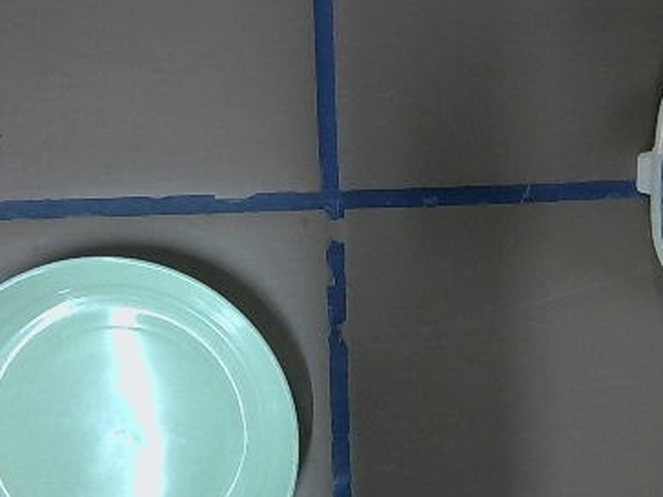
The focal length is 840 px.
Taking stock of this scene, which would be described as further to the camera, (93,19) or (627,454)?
(627,454)

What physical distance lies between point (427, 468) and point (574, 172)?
7.31 inches

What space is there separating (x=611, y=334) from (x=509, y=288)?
0.064 m

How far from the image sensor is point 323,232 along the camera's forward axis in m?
0.462

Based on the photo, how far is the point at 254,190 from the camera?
0.459 metres

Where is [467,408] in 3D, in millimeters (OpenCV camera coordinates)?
(76, 90, 476)

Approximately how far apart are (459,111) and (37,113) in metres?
0.227

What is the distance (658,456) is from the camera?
1.575 feet

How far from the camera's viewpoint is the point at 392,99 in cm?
45.4

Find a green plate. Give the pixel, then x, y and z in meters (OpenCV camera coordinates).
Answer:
[106,437], at (-0.125, 0.105, 0.470)

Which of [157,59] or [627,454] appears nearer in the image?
[157,59]

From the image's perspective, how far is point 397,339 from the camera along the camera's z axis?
0.470m

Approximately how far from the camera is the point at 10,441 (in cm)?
46.9

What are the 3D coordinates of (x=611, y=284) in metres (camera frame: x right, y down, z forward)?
(0.156, 0.020, 0.468)

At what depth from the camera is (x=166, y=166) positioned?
1.498 ft

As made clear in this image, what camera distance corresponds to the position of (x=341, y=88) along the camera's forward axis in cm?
45.3

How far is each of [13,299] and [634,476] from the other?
0.360 metres
